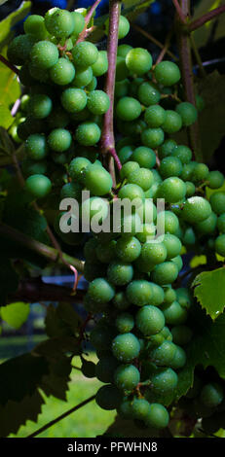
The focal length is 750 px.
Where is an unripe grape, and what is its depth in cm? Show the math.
Location: (126, 347)
Edge pixels: (124, 362), (128, 333)
Span in the image = √((128 - 124)² + (362 - 333)²) = 29 px
True span ≈ 1.3 cm
Distance from the camera = focal length · true span / span in the image = 750 · 1.3 / 29 = 33.6 cm
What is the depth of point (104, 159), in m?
0.353
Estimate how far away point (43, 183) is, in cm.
35.1
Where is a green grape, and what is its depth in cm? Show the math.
Location: (21, 49)
Edge pixels: (8, 58), (35, 38)
Span in the image = √((35 - 8)² + (58 - 38)²) = 34 px
True span ≈ 1.6 cm
Distance from the camera = focal length · true span / span in the image = 750 · 1.6 / 34 = 35.3 cm
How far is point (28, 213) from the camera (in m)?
0.456
